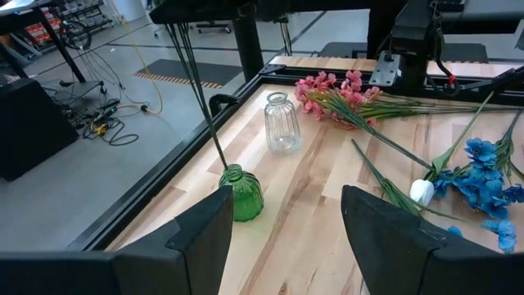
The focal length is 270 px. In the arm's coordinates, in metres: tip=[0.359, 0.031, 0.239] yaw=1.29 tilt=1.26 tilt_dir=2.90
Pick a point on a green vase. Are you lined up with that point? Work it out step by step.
Green vase: at (241, 194)
Where the gripper would land, going straight down: below the image
Error right in the image ≈ -0.068 m
Error up in the image ≈ 0.186 m
Image right, in the arm's axes = (cos(yaw), sin(yaw)) = (cos(1.29), sin(1.29)) = (0.277, 0.961)
Image up, in the arm's axes = (-sin(yaw), cos(yaw)) = (-0.961, 0.277)
Move = error right × image right + error up × image up = -0.068 × (0.277, 0.961) + 0.186 × (-0.961, 0.277) = (-0.198, -0.014) m
Goal = tip + move = (0.359, 0.031) + (-0.198, -0.014) = (0.161, 0.017) m
Length of the move = √((-0.198)² + (-0.014)²) = 0.198 m
Lined up (within 0.02 m)? 0.198 ≥ 0.02, so no
